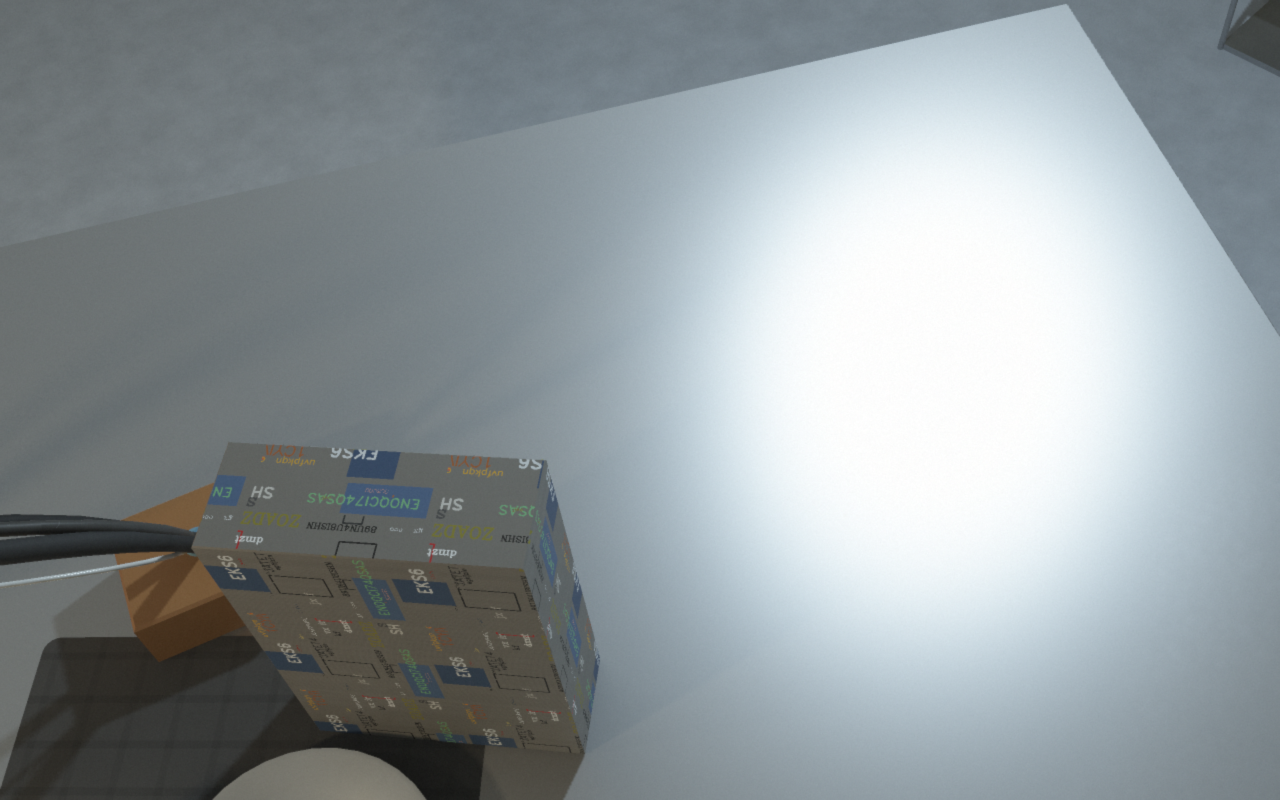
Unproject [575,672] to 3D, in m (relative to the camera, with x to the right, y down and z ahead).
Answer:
(-0.036, 0.153, 0.796)

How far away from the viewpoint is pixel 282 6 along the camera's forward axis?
2.60 metres

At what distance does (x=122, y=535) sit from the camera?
0.78m

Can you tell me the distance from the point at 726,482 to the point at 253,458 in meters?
0.34

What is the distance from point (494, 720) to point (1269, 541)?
1.597 ft

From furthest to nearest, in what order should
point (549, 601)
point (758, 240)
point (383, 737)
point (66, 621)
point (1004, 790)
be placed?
point (758, 240), point (66, 621), point (383, 737), point (1004, 790), point (549, 601)

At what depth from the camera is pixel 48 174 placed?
7.872 ft

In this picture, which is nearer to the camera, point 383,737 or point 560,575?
point 560,575

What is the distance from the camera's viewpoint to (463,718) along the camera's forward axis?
2.683 feet

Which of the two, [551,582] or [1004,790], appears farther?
[1004,790]

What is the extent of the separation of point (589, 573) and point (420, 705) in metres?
0.15

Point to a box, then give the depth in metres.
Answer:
[408, 591], 0.691 metres

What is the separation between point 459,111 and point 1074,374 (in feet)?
5.31

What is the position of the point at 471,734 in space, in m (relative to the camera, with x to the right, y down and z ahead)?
(-0.099, 0.197, 0.837)

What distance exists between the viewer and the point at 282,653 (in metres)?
0.77

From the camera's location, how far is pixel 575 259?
1068 millimetres

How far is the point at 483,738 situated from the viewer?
84.0cm

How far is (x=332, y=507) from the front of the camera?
0.69 meters
